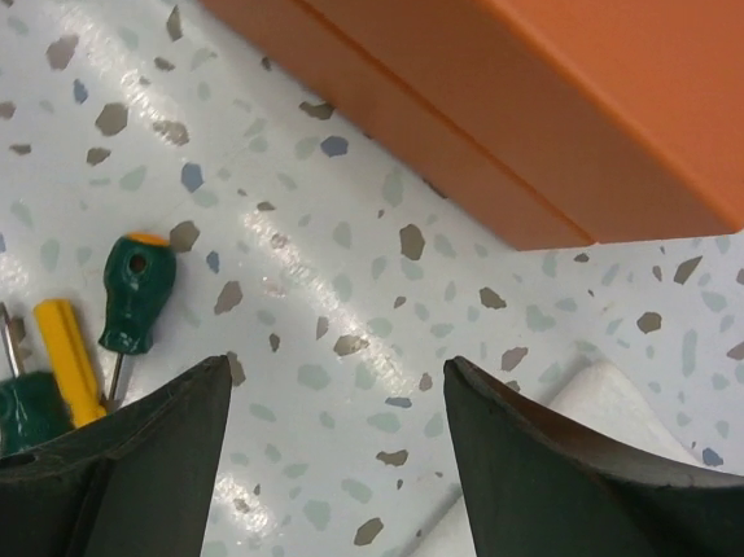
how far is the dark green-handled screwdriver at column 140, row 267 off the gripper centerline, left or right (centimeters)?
For the dark green-handled screwdriver at column 140, row 267: 9.5 centimeters to the left.
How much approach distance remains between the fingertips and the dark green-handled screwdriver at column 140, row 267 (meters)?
0.090 meters in the pointing direction.
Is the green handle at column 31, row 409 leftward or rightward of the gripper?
My answer: left.
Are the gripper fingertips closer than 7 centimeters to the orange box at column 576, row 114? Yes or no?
no
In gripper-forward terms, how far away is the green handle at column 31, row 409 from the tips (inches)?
1.3 inches forward.
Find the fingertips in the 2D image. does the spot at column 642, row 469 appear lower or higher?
In the 2D image, the spot at column 642, row 469 appears lower than the fingertips.
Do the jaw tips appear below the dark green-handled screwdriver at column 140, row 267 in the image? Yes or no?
Yes.
